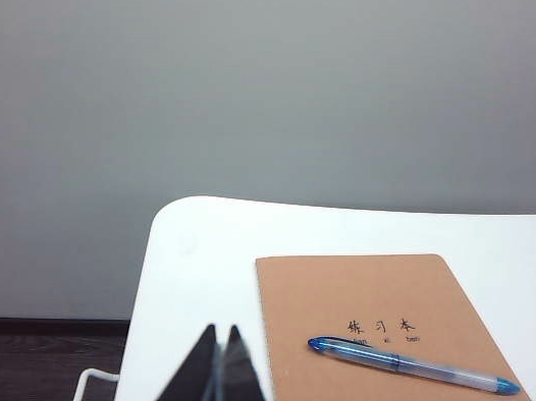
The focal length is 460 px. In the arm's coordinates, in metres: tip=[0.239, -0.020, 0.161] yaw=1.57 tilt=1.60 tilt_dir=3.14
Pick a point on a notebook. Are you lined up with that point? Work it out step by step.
Notebook: pixel (403, 304)
Going straight down, the gripper lands: below the picture
Offset right in the picture ≈ 0.131 m
Offset up in the picture ≈ 0.224 m
Picture right, in the arm's axes = (cos(yaw), sin(yaw)) = (cos(1.57), sin(1.57)) = (0.001, 1.000)
Picture up, in the arm's axes = (-sin(yaw), cos(yaw)) = (-1.000, 0.001)
Move = offset right × picture right + offset up × picture up = 0.131 × (0.001, 1.000) + 0.224 × (-1.000, 0.001) = (-0.224, 0.131) m
New position = tip + move = (0.239, -0.020) + (-0.224, 0.131) = (0.015, 0.111) m
Length of the move = √((-0.224)² + 0.131²) = 0.259 m
Lined up (within 0.02 m)? 0.259 ≥ 0.02, so no
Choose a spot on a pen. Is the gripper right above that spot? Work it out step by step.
Pen: pixel (334, 347)
Going straight down, the gripper lands: below the picture
Offset right in the picture ≈ 0.066 m
Offset up in the picture ≈ 0.170 m
Picture right, in the arm's axes = (cos(yaw), sin(yaw)) = (cos(1.57), sin(1.57)) = (0.001, 1.000)
Picture up, in the arm's axes = (-sin(yaw), cos(yaw)) = (-1.000, 0.001)
Move = offset right × picture right + offset up × picture up = 0.066 × (0.001, 1.000) + 0.170 × (-1.000, 0.001) = (-0.170, 0.066) m
New position = tip + move = (0.239, -0.020) + (-0.170, 0.066) = (0.069, 0.046) m
Length of the move = √((-0.170)² + 0.066²) = 0.182 m
Lined up (within 0.02 m)? 0.182 ≥ 0.02, so no
